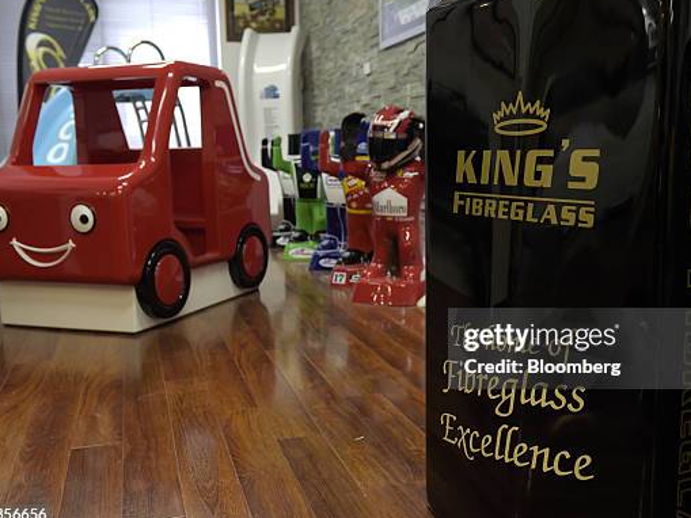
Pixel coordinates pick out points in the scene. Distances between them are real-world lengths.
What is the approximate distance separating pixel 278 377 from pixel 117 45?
14.3 ft

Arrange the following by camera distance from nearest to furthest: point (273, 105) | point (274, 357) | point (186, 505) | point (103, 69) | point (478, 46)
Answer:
point (478, 46) → point (186, 505) → point (274, 357) → point (103, 69) → point (273, 105)

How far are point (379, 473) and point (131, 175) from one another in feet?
4.38

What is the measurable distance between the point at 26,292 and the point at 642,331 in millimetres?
2125

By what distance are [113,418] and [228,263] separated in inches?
48.2

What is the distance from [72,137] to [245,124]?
1.49 m

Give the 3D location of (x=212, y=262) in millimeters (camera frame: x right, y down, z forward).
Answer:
(-498, 13, 2552)

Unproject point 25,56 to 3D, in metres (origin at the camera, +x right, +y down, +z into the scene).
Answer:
(-2.32, -1.47, 4.99)

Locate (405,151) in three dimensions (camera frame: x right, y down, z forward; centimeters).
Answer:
(22, -40, 247)

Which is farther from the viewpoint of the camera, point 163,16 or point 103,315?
point 163,16

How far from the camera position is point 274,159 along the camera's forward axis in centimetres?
391

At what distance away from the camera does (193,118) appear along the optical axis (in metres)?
5.51

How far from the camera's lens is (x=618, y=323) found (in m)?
0.70

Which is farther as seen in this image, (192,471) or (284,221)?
(284,221)

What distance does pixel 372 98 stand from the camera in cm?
411

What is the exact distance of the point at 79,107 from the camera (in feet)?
8.62

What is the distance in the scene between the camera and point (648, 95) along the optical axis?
0.64 metres

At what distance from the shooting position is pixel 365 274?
2.66 metres

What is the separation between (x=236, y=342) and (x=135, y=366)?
320 millimetres

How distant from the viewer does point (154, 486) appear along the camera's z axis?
1.19 meters

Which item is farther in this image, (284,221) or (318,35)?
(318,35)

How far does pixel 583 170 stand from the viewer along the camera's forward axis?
70 cm

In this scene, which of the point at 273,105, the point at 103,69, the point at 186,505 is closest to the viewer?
the point at 186,505
